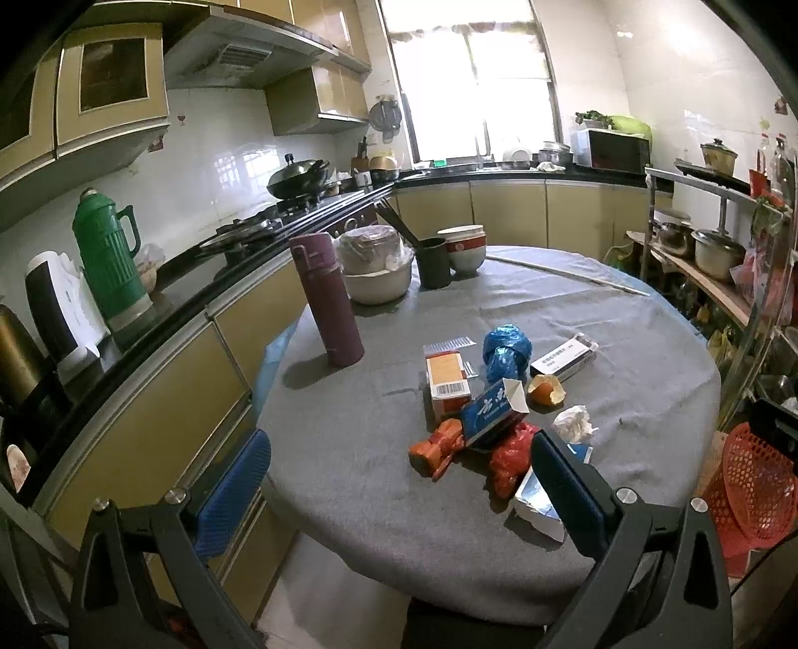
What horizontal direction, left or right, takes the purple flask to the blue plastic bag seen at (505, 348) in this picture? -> right
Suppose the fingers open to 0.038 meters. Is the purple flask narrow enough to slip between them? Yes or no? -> no
